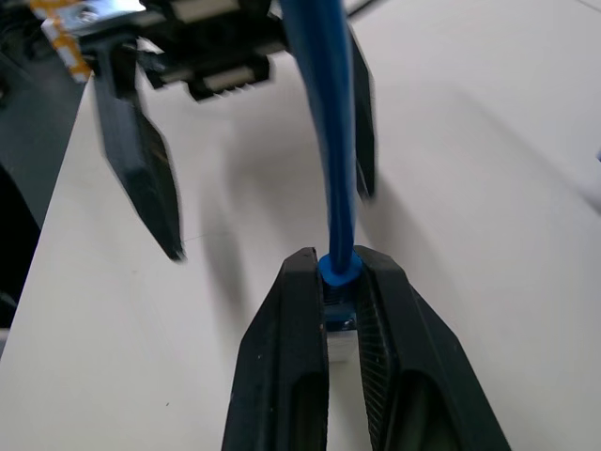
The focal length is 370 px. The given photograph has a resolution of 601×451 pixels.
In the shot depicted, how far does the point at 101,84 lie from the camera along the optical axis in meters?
0.12

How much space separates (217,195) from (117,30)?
9.1 cm

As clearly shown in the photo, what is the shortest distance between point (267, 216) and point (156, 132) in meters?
0.07

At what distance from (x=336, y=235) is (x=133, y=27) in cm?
10.0

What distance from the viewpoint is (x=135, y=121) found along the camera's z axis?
11.9cm

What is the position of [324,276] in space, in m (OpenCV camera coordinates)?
(0.006, 0.011, 0.083)

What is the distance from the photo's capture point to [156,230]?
11.3 centimetres

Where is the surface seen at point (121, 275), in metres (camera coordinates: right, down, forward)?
(-0.081, 0.023, 0.170)

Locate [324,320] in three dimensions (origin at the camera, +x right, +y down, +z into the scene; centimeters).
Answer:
(0.5, 1.7, 6.7)

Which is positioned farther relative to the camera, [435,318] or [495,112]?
[495,112]

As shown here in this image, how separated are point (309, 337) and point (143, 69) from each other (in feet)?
0.40

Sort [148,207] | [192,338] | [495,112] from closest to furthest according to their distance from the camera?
[148,207] → [192,338] → [495,112]

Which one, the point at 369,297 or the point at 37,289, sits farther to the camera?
the point at 37,289

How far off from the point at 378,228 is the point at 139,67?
11.9 centimetres

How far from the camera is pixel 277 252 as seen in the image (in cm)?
16.9

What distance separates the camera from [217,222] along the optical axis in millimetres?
183

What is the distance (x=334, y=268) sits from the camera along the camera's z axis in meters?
0.08

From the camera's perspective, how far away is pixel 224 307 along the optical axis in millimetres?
155

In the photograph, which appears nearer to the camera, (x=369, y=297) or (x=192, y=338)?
(x=369, y=297)

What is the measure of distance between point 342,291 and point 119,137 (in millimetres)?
86

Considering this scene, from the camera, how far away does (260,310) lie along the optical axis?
71 mm

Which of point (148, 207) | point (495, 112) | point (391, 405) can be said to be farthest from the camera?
point (495, 112)

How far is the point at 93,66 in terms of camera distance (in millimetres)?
123
